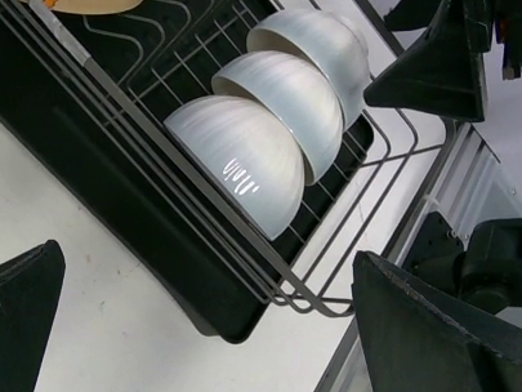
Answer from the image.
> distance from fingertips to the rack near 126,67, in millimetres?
Approx. 240 mm.
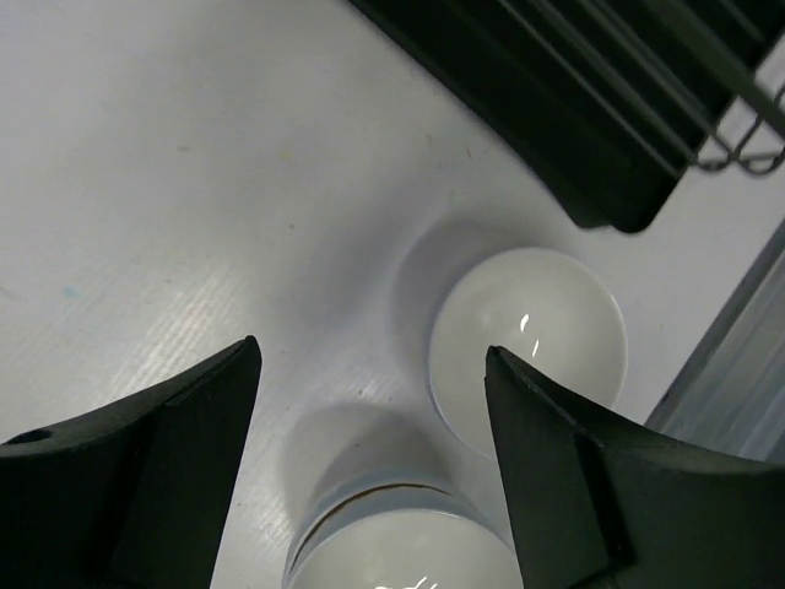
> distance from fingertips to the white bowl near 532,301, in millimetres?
Approx. 196 mm.
